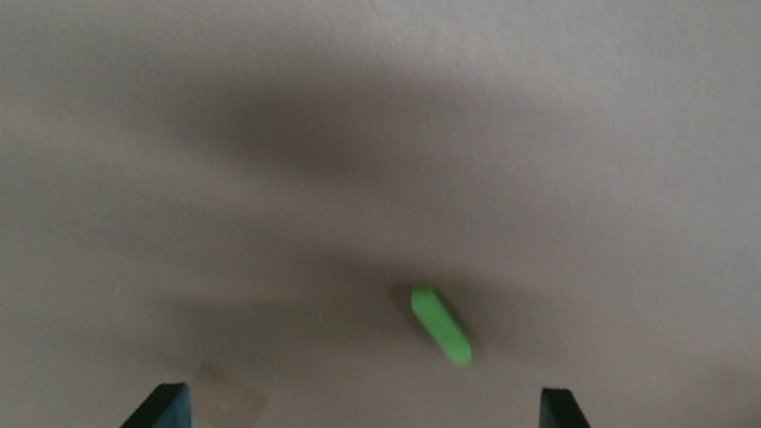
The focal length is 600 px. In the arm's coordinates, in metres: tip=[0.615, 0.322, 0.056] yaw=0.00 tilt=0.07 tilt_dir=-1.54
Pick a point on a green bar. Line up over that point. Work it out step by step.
Green bar: pixel (431, 308)
Spot straight below the gripper: (379, 311)
Gap right in the picture ~ 0.020 m
Gap up in the picture ~ 0.004 m
Picture right, in the arm's axes = (cos(yaw), sin(yaw)) = (cos(0.00), sin(0.00)) = (1.000, 0.000)
Picture up, in the arm's axes = (-sin(yaw), cos(yaw)) = (0.000, 1.000)
Move = gap right * picture right + gap up * picture up = 0.020 * (1.000, 0.000) + 0.004 * (0.000, 1.000) = (0.020, 0.004) m
New position = tip + move = (0.615, 0.322) + (0.020, 0.004) = (0.635, 0.326) m
Distance to move = sqrt(0.020**2 + 0.004**2) = 0.02040 m
Lined up to begin with (within 0.02 m)? 0.02040 >= 0.02, so no
